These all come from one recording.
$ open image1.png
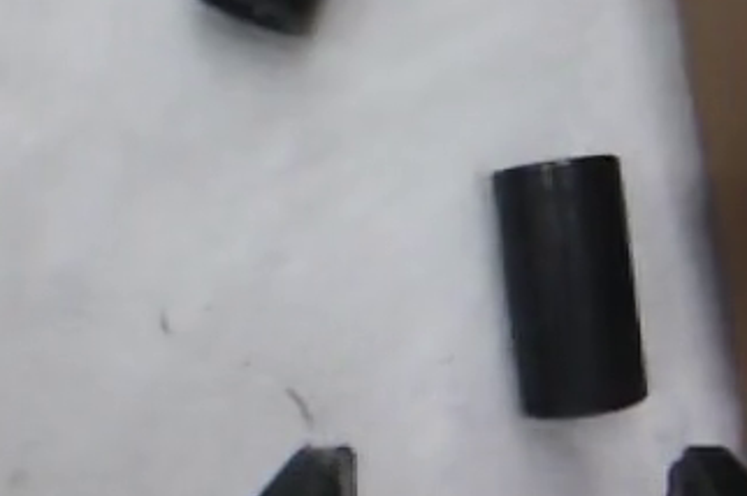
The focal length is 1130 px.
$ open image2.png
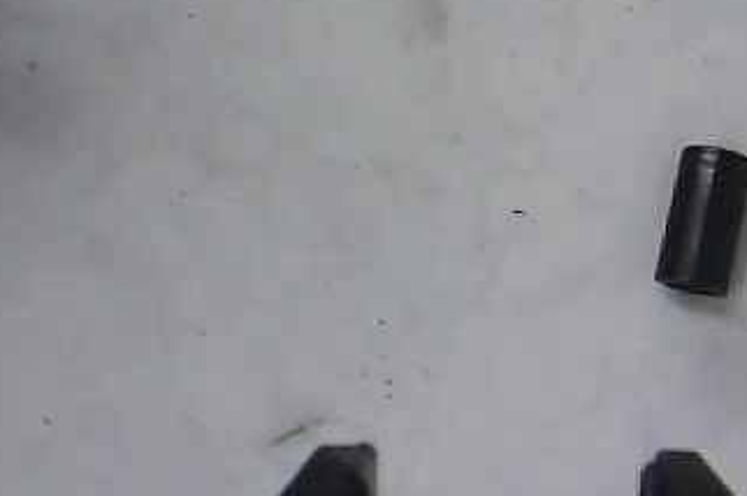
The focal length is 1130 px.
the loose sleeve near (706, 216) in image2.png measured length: 3.6 cm
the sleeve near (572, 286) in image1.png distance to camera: 14.9 cm
